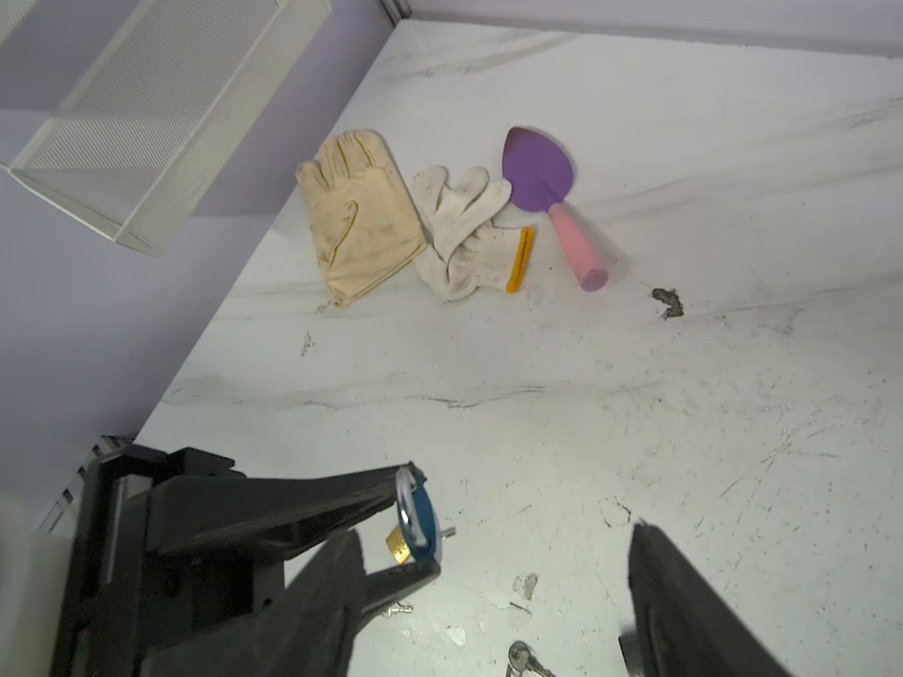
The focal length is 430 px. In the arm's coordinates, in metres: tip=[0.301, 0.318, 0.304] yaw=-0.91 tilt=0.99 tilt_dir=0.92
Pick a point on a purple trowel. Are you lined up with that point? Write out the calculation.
Purple trowel: pixel (538, 170)
Spot straight below the gripper: (622, 542)
Error right in the picture ≈ -0.038 m
Error up in the picture ≈ 0.332 m
Picture right, in the arm's axes = (cos(yaw), sin(yaw)) = (cos(-0.91), sin(-0.91)) = (0.614, -0.790)
Picture up, in the arm's axes = (-sin(yaw), cos(yaw)) = (0.790, 0.614)
Move = error right × picture right + error up × picture up = -0.038 × (0.614, -0.790) + 0.332 × (0.790, 0.614) = (0.239, 0.234) m
Target = tip + move = (0.301, 0.318) + (0.239, 0.234) = (0.540, 0.552) m
Distance to move = √(0.239² + 0.234²) = 0.334 m
Lined up (within 0.02 m)? 0.334 ≥ 0.02, so no
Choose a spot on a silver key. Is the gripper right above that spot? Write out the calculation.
Silver key: pixel (520, 655)
Spot straight below the gripper: (622, 542)
Error right in the picture ≈ -0.084 m
Error up in the picture ≈ -0.070 m
Picture right, in the arm's axes = (cos(yaw), sin(yaw)) = (cos(-0.91), sin(-0.91)) = (0.614, -0.790)
Picture up, in the arm's axes = (-sin(yaw), cos(yaw)) = (0.790, 0.614)
Move = error right × picture right + error up × picture up = -0.084 × (0.614, -0.790) + (-0.070) × (0.790, 0.614) = (-0.107, 0.023) m
Target = tip + move = (0.301, 0.318) + (-0.107, 0.023) = (0.194, 0.341) m
Distance to move = √((-0.107)² + 0.023²) = 0.109 m
Lined up (within 0.02 m)? 0.109 ≥ 0.02, so no
